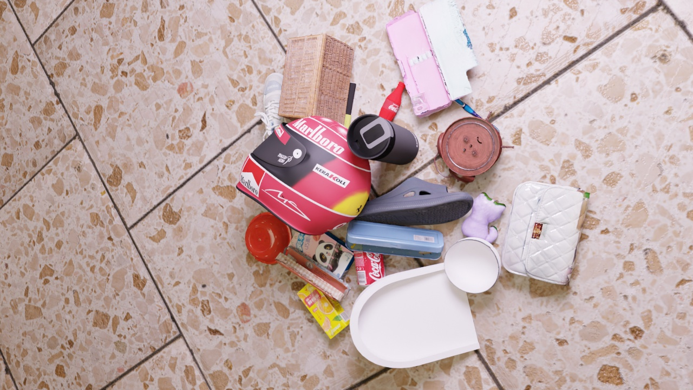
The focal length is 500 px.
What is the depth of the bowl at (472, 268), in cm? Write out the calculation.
Opposite edges: (443, 265), (501, 265)
Real size across the view ≈ 11.8 cm
Size in pixels = 501 - 443 = 58 px
Distance = focal length · real size / size in pixels = 500 · 11.8 / 58 = 101.7 cm
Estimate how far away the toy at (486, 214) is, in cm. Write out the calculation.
Opposite edges: (485, 192), (472, 237)
Real size across the view ≈ 9.7 cm
Size in pixels = √((485 - 472)² + (237 - 192)²) = 47 px
Distance = focal length · real size / size in pixels = 500 · 9.7 / 47 = 103.2 cm
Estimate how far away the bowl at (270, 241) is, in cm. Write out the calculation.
Opposite edges: (279, 219), (254, 257)
Real size across the view ≈ 11.2 cm
Size in pixels = √((279 - 254)² + (257 - 219)²) = 45 px
Distance = focal length · real size / size in pixels = 500 · 11.2 / 45 = 124.4 cm
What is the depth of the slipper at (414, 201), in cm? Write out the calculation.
Opposite edges: (367, 201), (473, 201)
Real size across the view ≈ 22.8 cm
Size in pixels = 473 - 367 = 106 px
Distance = focal length · real size / size in pixels = 500 · 22.8 / 106 = 107.5 cm
